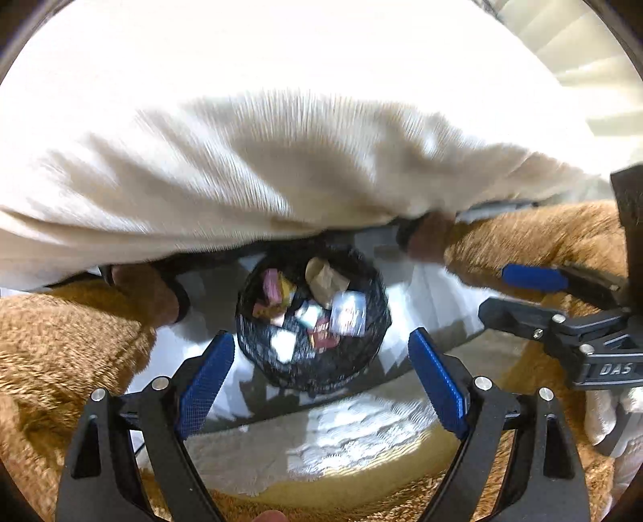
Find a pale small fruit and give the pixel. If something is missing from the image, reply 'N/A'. N/A
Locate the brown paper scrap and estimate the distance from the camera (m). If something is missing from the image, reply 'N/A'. 324,277, 0.466 m
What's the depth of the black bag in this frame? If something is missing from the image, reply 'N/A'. 0.428 m
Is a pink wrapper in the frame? Yes
